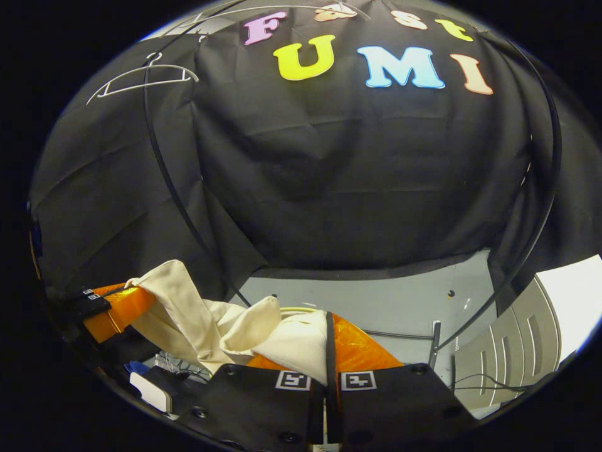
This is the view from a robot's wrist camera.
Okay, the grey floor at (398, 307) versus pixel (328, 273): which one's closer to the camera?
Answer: the grey floor at (398, 307)
